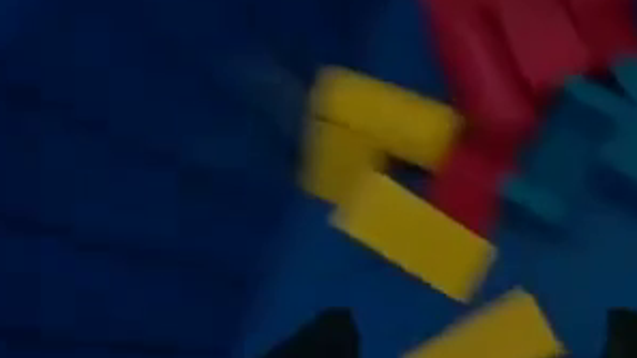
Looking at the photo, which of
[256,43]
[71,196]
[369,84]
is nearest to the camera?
[71,196]

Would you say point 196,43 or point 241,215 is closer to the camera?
point 196,43

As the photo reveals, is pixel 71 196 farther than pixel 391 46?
No

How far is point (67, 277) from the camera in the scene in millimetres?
227

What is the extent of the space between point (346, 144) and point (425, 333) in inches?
3.71

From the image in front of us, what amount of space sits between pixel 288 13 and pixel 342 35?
0.046 metres

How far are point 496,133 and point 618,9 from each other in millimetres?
77

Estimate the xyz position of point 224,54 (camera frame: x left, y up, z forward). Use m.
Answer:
(0.032, 0.044, 0.258)

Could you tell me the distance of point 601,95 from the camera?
0.281 m

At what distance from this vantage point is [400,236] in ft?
1.010

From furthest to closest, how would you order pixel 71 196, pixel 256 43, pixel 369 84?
1. pixel 369 84
2. pixel 256 43
3. pixel 71 196

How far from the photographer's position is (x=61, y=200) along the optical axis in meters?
0.216

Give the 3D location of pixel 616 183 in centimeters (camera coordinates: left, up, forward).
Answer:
(-12.6, -0.2, 28.0)

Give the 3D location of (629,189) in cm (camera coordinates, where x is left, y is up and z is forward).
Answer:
(-13.0, -0.4, 27.6)

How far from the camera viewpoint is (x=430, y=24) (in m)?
0.334

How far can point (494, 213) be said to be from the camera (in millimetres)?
306

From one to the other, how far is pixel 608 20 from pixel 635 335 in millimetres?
240

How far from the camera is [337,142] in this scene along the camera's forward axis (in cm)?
32.9

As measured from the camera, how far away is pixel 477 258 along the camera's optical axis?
304 millimetres

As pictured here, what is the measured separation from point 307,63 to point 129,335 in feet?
0.433

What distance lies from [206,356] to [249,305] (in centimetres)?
3.1

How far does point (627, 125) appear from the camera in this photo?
27.3 cm
